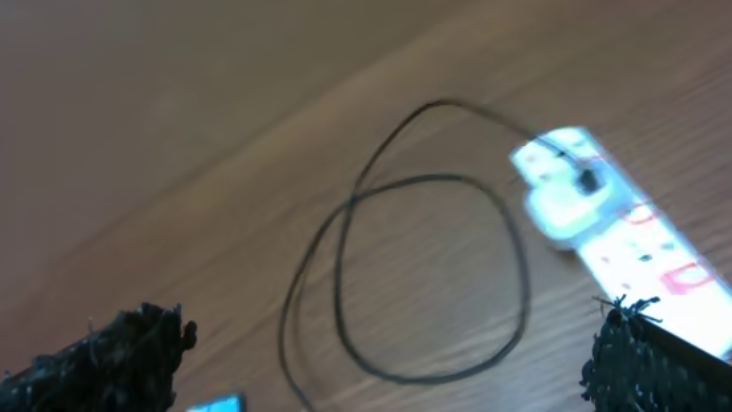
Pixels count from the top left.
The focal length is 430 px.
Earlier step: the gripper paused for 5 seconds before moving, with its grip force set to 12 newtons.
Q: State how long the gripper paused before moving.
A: 5 seconds
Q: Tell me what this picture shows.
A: A black cable lies looped on a brown wooden surface and runs to a white plug in a white power strip, with two dark, rough-textured gripper fingers at the lower corners and a bit of a blue object at the bottom edge.
Q: Would you say the point at column 683, row 278 is less than 10 cm from the gripper's fingertips? Answer yes or no.
A: No.
Q: How big is the gap between the gripper tips and the socket at column 650, row 253, in cm? No need to be exact.
A: 28 cm.
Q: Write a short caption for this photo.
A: A looped black cable plugged into a white power strip on a brown wooden surface.
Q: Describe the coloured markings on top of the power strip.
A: It has red outlined markings on its white surface.
